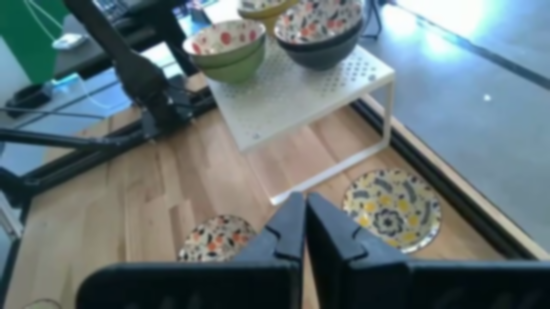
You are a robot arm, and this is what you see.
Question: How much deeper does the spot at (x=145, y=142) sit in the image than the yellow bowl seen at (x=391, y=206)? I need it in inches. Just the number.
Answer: 10.2

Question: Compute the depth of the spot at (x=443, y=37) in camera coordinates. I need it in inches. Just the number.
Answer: 75.4

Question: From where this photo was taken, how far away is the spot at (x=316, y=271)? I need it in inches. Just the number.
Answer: 3.4

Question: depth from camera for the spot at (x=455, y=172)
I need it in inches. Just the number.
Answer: 16.0

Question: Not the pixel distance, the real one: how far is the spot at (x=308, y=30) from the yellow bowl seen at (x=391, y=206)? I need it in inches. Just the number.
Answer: 11.3

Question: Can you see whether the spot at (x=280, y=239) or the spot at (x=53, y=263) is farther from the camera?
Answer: spot at (x=53, y=263)

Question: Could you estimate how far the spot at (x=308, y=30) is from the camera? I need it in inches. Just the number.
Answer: 16.5

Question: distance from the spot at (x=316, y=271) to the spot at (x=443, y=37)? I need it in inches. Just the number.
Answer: 90.8

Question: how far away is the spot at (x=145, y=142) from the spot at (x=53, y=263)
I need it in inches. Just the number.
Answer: 11.5

